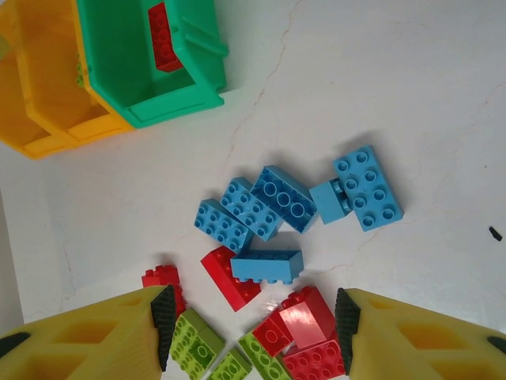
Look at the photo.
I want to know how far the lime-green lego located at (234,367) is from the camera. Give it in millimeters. The lime-green lego located at (234,367) sits about 347 mm away.
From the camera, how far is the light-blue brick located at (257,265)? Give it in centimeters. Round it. Roughly 29 cm.
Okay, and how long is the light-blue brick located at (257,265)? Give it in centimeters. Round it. close to 7 cm
